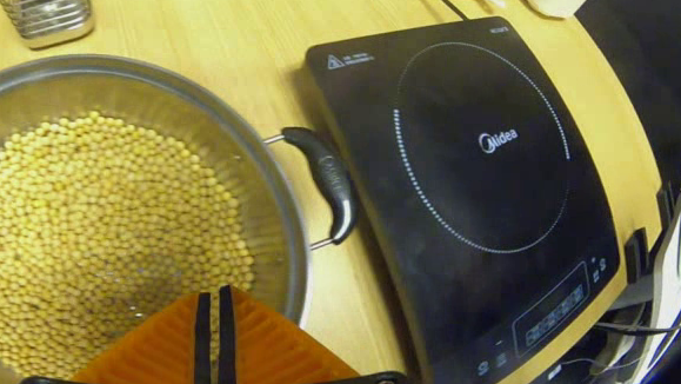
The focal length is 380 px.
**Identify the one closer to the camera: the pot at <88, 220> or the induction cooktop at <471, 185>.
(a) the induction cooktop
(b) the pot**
b

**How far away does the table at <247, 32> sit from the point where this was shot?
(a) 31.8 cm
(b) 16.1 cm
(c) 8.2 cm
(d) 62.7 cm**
a

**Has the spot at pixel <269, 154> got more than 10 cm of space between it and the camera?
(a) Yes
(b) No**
a

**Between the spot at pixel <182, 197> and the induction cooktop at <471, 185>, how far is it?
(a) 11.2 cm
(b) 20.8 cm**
b

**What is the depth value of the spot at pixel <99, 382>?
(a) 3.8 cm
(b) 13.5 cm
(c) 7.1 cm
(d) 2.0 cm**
c

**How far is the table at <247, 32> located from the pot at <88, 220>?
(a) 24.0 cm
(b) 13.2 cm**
a

